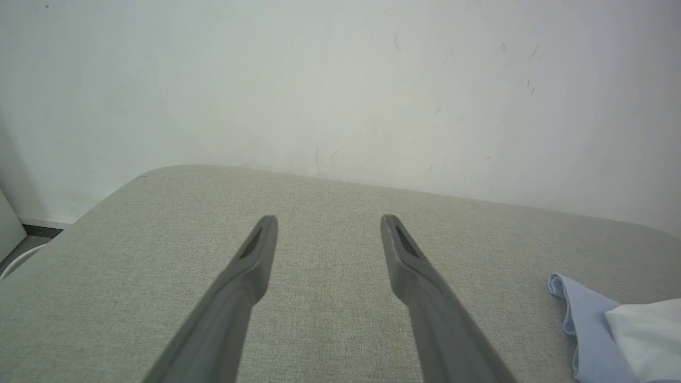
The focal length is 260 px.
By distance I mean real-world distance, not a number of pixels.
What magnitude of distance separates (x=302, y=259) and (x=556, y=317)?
25.0cm

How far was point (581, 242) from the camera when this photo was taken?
363 mm

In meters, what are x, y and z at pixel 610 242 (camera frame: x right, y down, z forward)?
(0.417, 0.087, 0.377)

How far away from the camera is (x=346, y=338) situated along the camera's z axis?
203 mm

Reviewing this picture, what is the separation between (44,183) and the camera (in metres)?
0.636

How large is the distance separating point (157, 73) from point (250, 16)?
0.219 m

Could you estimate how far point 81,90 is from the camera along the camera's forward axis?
1.682 feet

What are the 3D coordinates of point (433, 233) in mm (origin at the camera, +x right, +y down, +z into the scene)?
(121, 61, 330)

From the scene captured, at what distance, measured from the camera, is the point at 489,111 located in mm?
538

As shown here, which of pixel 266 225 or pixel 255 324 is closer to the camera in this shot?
pixel 266 225

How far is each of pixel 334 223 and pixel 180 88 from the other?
0.435 m

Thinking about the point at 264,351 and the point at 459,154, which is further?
the point at 459,154

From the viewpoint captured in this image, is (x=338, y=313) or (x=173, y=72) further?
(x=173, y=72)

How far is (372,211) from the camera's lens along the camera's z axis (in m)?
0.361

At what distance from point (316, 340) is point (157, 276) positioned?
0.156 metres

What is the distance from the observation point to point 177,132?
1.855 ft

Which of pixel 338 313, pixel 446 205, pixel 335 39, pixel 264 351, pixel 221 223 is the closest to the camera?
pixel 264 351

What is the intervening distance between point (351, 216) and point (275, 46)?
34.8 cm

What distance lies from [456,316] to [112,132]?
74.0 centimetres

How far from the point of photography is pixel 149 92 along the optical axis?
20.38 inches

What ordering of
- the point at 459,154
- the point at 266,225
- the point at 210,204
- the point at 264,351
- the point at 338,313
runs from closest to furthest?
the point at 266,225
the point at 264,351
the point at 338,313
the point at 210,204
the point at 459,154

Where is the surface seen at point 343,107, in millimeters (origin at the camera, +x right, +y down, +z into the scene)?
(13, -159, 534)

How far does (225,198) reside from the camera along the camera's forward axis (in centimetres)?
35.4
